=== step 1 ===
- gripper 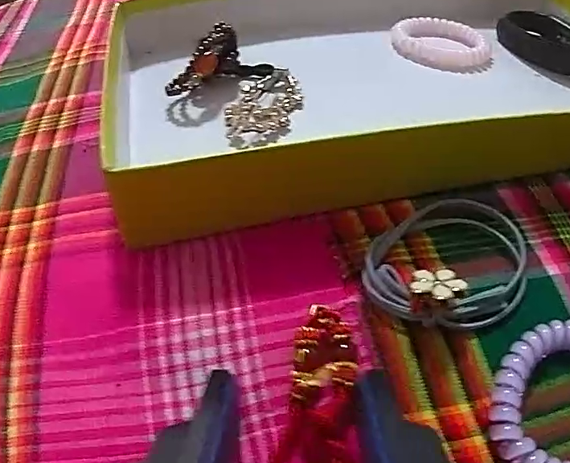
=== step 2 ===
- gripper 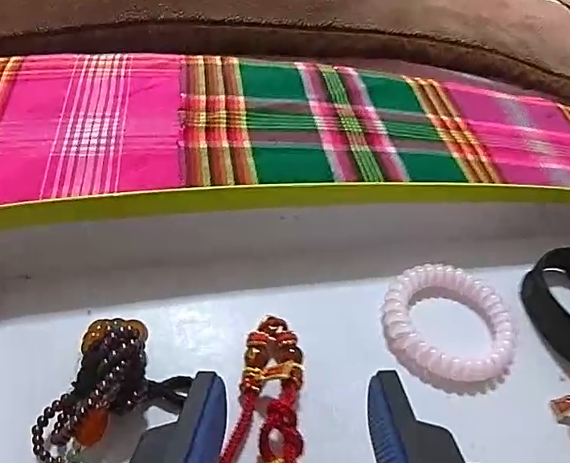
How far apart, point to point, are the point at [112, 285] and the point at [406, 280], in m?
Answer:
0.108 m
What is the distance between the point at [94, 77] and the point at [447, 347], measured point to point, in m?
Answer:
0.219 m
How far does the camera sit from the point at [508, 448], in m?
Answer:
0.150 m
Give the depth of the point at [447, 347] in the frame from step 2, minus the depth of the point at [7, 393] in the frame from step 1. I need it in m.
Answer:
0.051 m
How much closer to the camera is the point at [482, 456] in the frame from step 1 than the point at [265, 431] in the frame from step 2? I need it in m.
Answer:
0.021 m
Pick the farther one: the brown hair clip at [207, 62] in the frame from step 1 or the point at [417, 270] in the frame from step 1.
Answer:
the brown hair clip at [207, 62] in the frame from step 1
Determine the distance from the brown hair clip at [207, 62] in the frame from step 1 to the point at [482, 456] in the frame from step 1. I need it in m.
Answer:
0.180 m
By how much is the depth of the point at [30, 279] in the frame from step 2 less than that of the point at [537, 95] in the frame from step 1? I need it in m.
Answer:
0.067 m
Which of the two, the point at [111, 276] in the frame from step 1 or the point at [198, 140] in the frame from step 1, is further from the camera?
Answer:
the point at [198, 140] in the frame from step 1
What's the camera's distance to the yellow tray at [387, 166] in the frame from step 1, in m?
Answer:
0.157 m
